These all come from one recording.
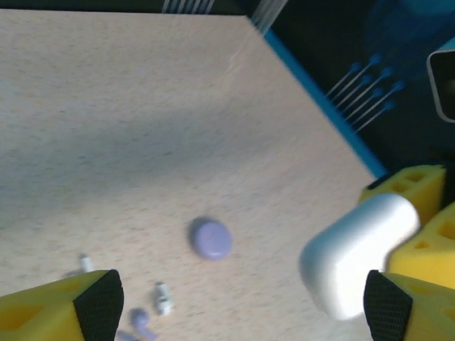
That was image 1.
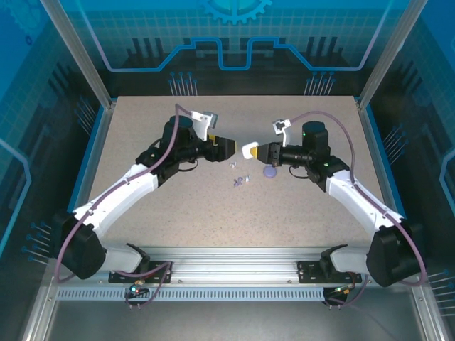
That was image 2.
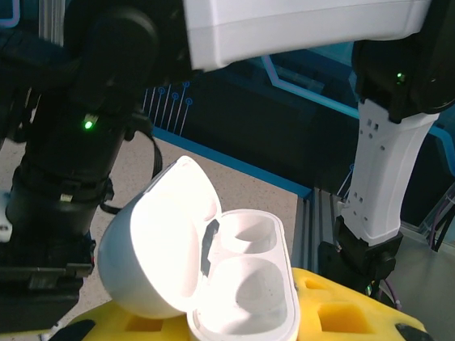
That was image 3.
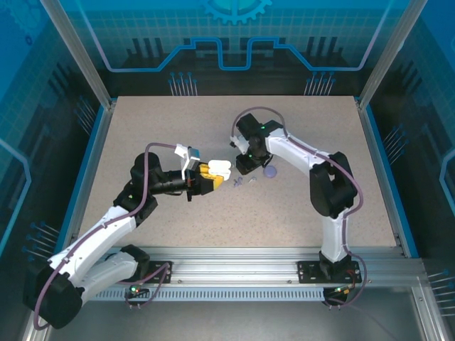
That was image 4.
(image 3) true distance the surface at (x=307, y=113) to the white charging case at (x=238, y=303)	0.688m.
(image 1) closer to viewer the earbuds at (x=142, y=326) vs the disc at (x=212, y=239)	The earbuds.
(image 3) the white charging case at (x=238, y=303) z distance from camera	0.069m.
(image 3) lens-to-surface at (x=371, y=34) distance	0.227m.
